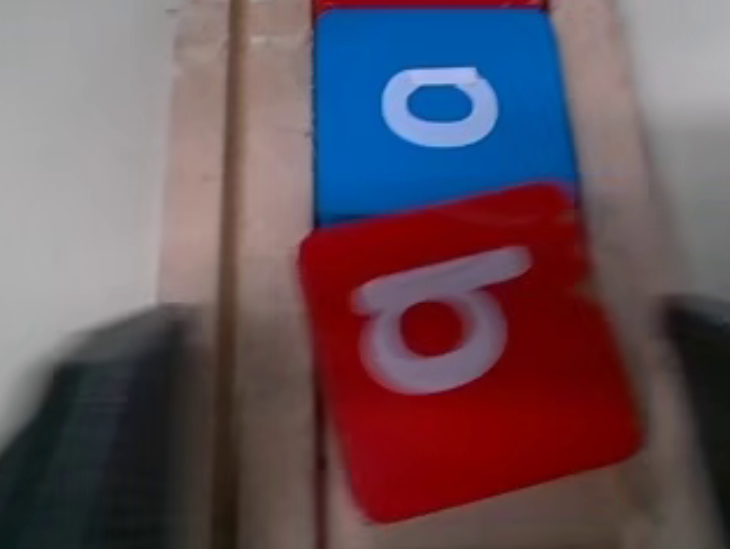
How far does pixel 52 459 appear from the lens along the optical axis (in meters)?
0.073

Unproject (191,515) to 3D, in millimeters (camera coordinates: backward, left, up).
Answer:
(-95, 18, -25)

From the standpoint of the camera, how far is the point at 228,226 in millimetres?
112

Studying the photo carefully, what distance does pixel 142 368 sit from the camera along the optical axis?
8.8 cm

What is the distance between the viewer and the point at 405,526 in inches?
3.78

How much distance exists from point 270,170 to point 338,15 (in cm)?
2.4

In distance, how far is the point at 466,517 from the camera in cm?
9.6

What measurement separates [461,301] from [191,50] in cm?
5.4

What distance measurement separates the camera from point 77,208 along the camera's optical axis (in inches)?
4.56

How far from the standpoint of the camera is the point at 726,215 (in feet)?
0.382

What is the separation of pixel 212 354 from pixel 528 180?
4.3 cm

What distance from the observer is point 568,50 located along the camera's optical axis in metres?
0.124

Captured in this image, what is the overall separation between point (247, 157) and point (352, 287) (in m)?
0.027

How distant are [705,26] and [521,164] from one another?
1.61 inches

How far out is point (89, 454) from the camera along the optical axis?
7.3 cm

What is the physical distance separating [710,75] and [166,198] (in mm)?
75

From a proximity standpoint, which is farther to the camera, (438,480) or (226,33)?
(226,33)

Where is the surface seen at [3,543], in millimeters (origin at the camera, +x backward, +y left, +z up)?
(-65, 26, -19)

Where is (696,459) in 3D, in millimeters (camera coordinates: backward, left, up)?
(-93, -33, -19)
